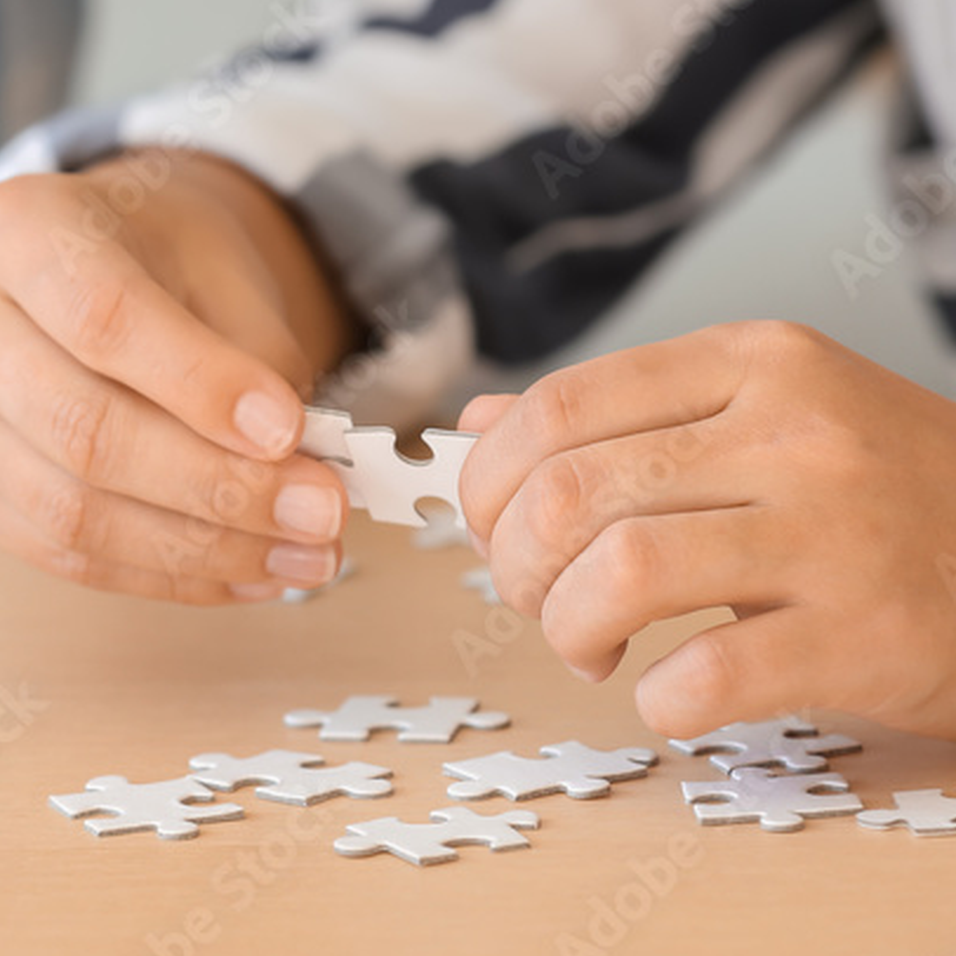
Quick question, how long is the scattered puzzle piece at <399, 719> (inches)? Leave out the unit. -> 1.1
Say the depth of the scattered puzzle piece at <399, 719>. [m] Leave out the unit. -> 0.423
